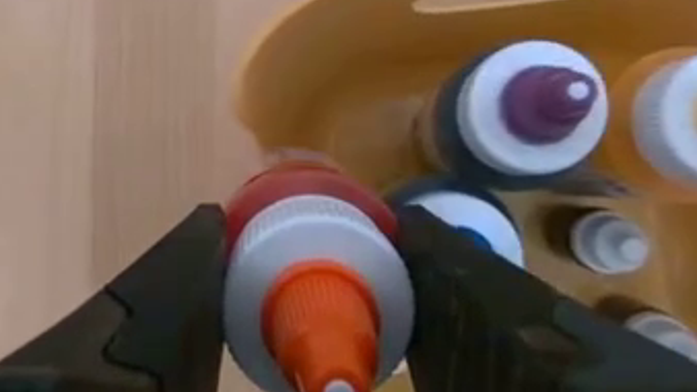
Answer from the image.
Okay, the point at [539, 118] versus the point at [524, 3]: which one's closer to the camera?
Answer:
the point at [539, 118]
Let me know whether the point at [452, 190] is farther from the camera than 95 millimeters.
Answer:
yes
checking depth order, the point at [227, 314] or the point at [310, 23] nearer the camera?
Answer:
the point at [227, 314]
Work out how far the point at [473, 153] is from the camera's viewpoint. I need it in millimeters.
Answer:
around 150 millimeters
